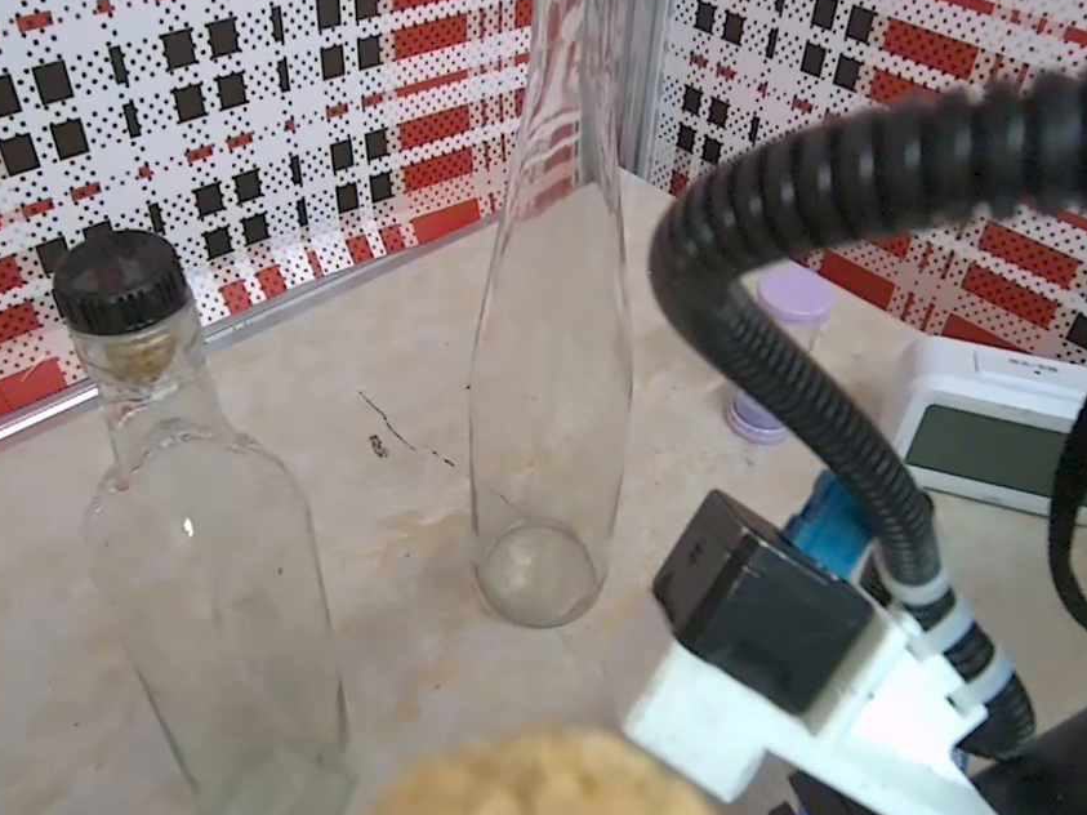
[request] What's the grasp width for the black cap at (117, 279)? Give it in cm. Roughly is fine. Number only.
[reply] 3
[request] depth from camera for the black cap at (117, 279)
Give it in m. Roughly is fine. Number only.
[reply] 0.20
